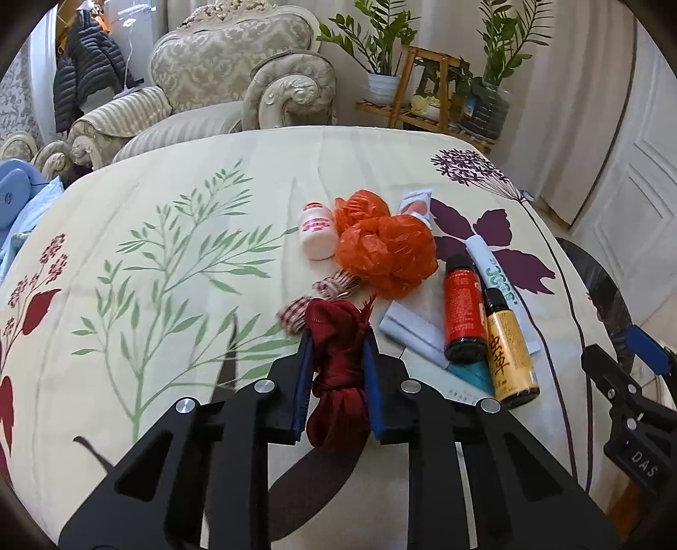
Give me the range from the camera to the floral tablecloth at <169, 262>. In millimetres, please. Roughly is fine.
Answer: ~165 mm
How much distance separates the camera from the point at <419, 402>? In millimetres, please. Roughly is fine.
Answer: ~67 mm
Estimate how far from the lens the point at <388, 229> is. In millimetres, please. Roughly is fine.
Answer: ~130 mm
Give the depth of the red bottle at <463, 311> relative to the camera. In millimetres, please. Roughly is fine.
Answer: ~119 mm
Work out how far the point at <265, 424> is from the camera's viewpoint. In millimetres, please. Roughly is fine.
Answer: ~62 mm
